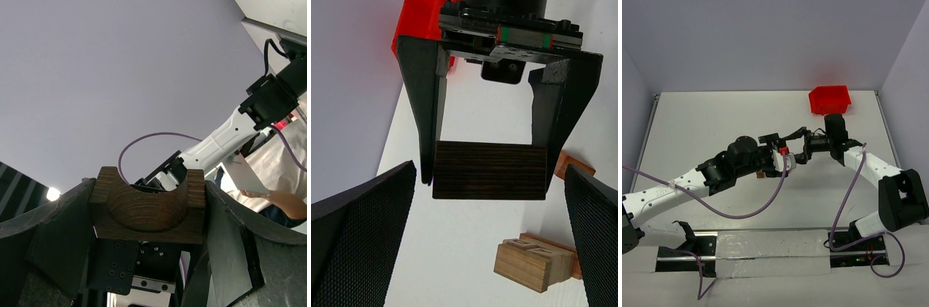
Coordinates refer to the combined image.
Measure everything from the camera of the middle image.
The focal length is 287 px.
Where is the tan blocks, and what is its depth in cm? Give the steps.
Location: (531, 264)
Edge pixels: (496, 256), (549, 277)
Span in the image = √((549 - 496)² + (277 - 256)²) = 57 px
True span ≈ 6.0 cm
Depth = focal length × true span / span in the image = 287 × 6.0 / 57 = 30.2 cm
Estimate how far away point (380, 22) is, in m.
0.611
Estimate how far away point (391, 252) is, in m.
0.119
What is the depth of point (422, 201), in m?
0.530
